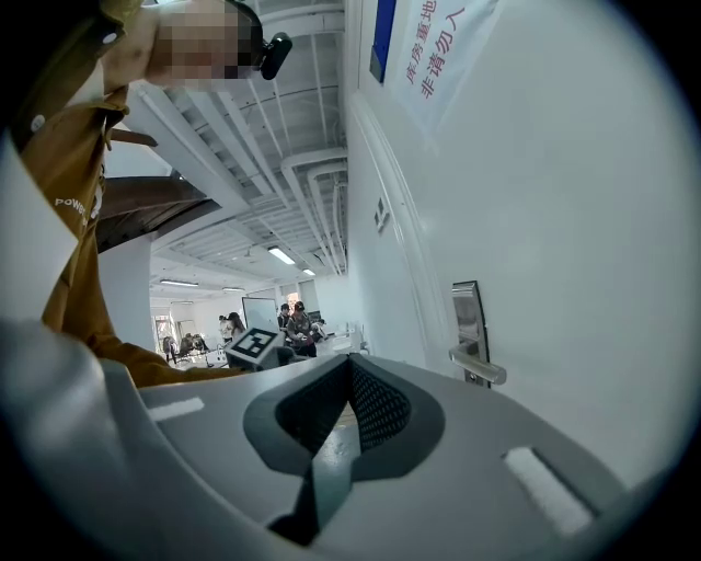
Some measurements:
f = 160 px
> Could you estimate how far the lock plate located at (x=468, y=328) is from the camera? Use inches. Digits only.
10.7
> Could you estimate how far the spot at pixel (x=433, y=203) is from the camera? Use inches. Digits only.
12.5
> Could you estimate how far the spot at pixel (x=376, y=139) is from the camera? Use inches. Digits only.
18.8
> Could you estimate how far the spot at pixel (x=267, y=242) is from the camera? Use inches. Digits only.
110.7
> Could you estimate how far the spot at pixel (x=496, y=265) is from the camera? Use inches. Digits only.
7.7
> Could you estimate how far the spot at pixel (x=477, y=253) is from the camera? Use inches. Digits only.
9.1
